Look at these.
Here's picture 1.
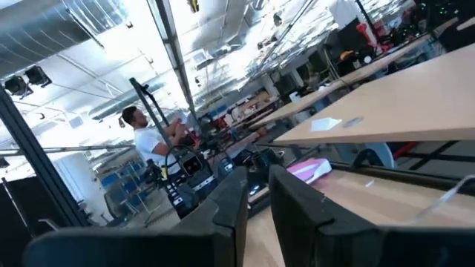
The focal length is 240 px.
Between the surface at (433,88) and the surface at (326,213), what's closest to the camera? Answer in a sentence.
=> The surface at (326,213) is the nearer one.
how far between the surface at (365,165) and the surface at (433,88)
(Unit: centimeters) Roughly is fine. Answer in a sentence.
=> It's about 35 centimeters.
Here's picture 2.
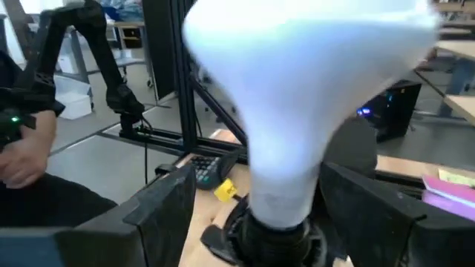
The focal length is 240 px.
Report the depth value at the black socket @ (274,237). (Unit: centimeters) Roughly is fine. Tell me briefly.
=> Maybe 13 centimeters.
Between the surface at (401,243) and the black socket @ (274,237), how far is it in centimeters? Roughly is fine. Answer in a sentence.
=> That's roughly 7 centimeters.
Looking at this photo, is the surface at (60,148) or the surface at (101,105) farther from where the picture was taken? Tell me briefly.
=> Farther: the surface at (101,105)
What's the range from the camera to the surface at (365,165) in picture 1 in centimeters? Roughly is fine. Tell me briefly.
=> Looks like 61 centimeters.
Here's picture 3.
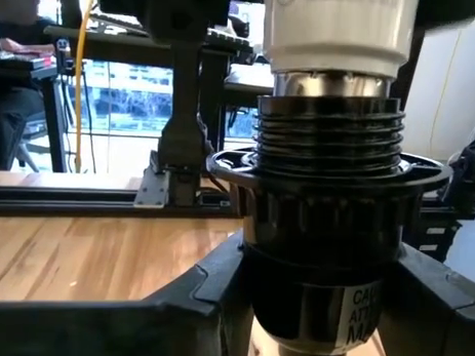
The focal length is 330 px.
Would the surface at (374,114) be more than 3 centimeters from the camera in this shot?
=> yes
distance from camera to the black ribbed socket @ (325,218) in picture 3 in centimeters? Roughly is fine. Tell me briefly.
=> Roughly 7 centimeters from the viewpoint.
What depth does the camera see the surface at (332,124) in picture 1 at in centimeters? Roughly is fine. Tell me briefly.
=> Maybe 96 centimeters.
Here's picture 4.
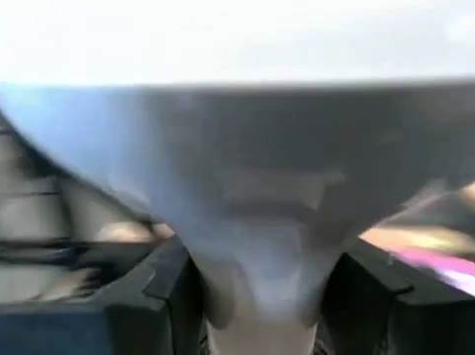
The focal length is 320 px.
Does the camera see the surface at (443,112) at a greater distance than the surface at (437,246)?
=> no
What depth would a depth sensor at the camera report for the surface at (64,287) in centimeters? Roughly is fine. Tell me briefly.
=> 56 centimeters, roughly.
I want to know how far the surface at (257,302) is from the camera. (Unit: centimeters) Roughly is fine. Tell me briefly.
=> Depth: 7 centimeters.
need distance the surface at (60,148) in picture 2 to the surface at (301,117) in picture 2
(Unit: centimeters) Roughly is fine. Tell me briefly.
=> Looks like 302 centimeters.
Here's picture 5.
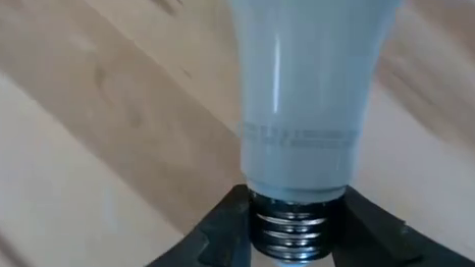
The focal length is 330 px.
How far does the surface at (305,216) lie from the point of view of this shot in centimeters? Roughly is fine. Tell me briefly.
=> Around 8 centimeters.
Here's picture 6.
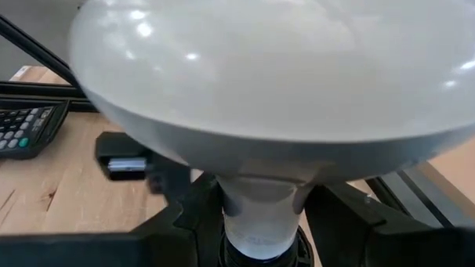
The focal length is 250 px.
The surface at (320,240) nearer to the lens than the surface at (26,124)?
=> yes
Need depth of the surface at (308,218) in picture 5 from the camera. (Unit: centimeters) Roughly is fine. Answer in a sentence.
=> It's 8 centimeters away.
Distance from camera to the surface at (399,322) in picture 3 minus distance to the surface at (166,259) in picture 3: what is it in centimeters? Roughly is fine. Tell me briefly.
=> -42 centimeters.
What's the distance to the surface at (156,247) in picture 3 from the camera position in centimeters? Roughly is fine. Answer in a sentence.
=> I'd estimate 52 centimeters.
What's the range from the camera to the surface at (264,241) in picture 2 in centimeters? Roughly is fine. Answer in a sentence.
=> It's about 13 centimeters away.
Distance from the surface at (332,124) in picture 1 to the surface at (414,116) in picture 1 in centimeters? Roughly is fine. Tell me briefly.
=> Somewhere around 38 centimeters.
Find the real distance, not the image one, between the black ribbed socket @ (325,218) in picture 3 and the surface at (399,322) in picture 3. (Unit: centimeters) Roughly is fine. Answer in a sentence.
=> They're about 3 centimeters apart.
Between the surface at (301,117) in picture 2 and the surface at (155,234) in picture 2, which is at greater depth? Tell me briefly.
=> the surface at (301,117) in picture 2
